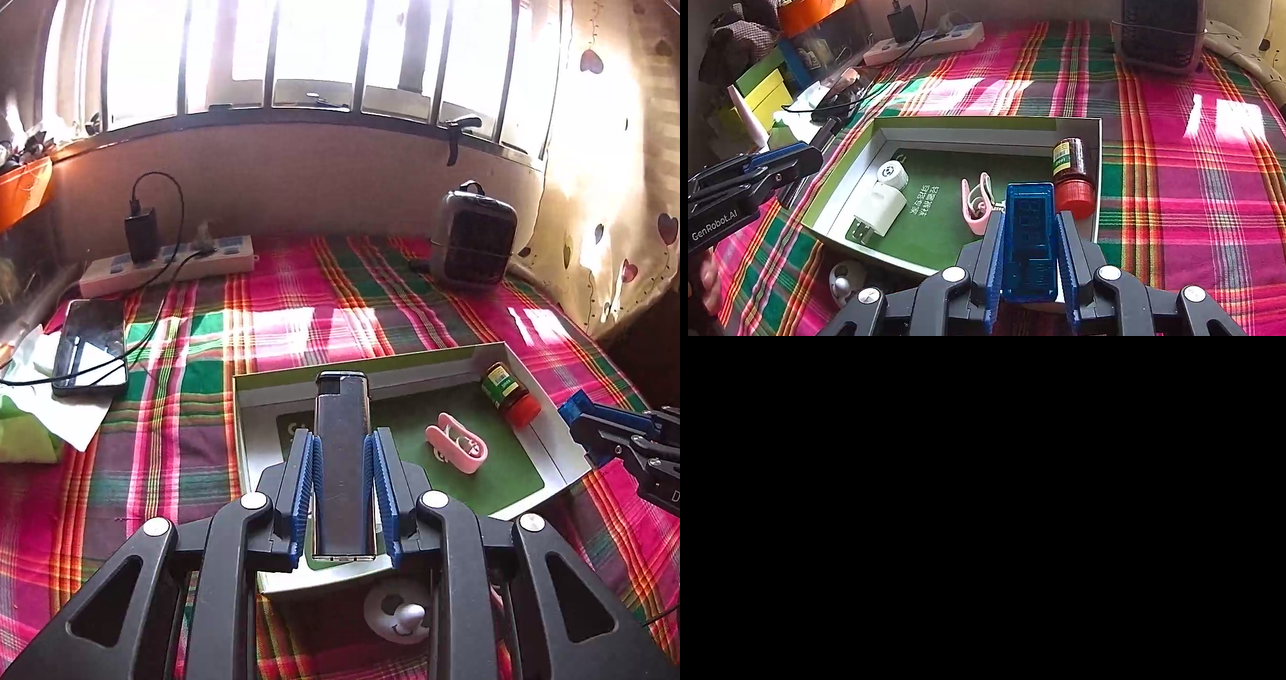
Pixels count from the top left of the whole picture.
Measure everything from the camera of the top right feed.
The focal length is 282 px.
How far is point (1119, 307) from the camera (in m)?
0.061
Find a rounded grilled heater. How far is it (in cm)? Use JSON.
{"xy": [1161, 20], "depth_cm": 28.2}
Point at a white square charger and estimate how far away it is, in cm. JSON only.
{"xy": [879, 212], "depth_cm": 20.6}
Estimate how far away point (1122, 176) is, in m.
0.227
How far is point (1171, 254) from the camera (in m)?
0.170
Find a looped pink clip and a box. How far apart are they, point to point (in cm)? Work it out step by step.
Looped pink clip: pixel (977, 204), depth ≈ 20.9 cm
Box: pixel (956, 128), depth ≈ 26.5 cm
Gap across the image ≈ 6.9 cm
Depth gap = 26.5 − 20.9 = 5.6 cm
Distance = √(gap across the image² + depth gap²) = √(6.9² + 5.6²) = 8.9 cm
